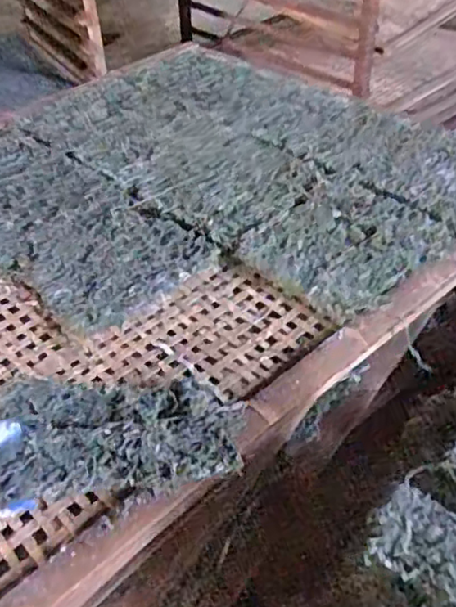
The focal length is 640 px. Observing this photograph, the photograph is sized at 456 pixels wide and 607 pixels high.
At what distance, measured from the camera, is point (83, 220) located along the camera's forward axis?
2.815 feet

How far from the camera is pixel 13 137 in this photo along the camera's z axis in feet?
3.476

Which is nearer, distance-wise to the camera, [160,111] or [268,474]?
[268,474]

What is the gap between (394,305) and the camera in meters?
0.743

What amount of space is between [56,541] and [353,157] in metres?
0.696

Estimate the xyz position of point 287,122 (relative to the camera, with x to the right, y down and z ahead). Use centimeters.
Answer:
(9.0, -28.6, 107.1)

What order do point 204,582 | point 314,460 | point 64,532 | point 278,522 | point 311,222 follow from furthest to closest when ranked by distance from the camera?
1. point 311,222
2. point 314,460
3. point 278,522
4. point 204,582
5. point 64,532

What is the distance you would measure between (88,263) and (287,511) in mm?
374

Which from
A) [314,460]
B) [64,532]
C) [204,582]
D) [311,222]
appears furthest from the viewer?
[311,222]

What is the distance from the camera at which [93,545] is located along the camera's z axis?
1.646ft

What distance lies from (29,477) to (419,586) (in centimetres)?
31.0

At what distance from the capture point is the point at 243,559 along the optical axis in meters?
0.636

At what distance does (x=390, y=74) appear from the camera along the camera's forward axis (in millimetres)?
2751

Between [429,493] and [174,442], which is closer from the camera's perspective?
[429,493]

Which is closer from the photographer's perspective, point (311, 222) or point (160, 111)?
point (311, 222)

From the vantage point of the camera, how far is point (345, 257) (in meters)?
0.794

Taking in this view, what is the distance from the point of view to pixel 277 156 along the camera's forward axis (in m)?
0.978

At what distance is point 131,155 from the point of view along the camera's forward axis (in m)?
0.990

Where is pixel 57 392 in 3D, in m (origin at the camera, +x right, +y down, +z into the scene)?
(-0.166, 0.087, 0.600)

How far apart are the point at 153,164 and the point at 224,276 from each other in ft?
0.890

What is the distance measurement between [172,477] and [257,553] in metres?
0.175

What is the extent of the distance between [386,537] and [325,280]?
0.358 metres

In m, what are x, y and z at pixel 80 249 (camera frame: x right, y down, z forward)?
(-0.189, -0.067, 0.802)
